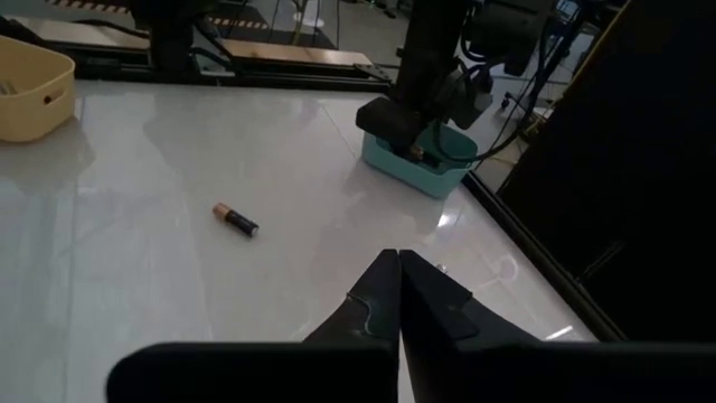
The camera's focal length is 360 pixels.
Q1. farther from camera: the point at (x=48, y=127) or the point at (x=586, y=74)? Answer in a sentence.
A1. When the point at (x=48, y=127) and the point at (x=586, y=74) are compared by camera distance, the farther is the point at (x=586, y=74).

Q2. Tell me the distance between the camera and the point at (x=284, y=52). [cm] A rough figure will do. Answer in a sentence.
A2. The point at (x=284, y=52) is at a depth of 69 cm.

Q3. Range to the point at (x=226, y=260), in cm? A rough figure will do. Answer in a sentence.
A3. Seen from the camera, the point at (x=226, y=260) lies at a depth of 34 cm.

